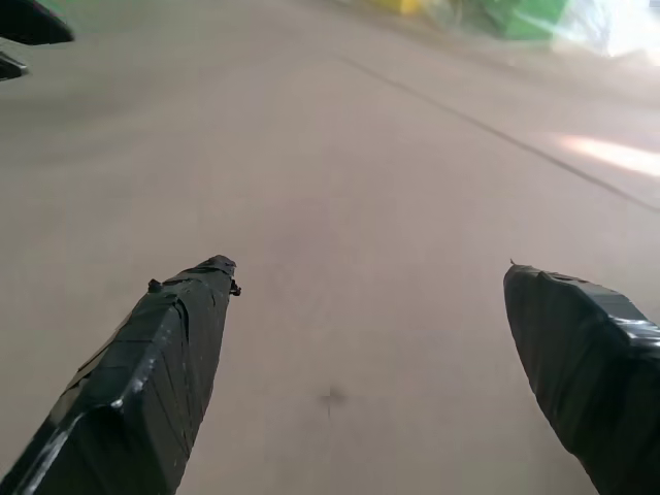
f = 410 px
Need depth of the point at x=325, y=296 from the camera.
6.9 inches
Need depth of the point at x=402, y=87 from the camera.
12.8 inches
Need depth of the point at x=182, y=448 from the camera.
2.7 inches
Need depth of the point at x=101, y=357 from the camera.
2.4 inches
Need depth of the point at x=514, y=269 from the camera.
3.9 inches
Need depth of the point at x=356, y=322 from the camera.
6.5 inches
